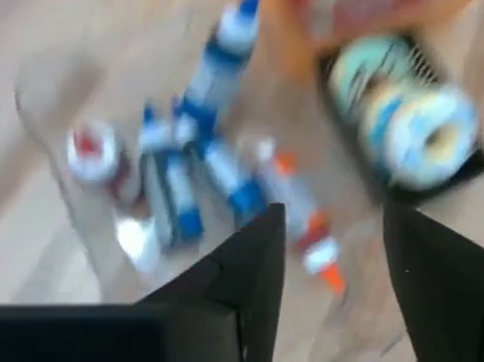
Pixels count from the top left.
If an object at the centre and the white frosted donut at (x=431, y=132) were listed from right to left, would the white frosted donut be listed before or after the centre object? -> before
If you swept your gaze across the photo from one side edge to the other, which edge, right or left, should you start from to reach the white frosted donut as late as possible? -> left
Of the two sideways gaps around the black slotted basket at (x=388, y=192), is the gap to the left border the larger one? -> yes
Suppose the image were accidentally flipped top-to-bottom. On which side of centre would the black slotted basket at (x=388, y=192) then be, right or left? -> right
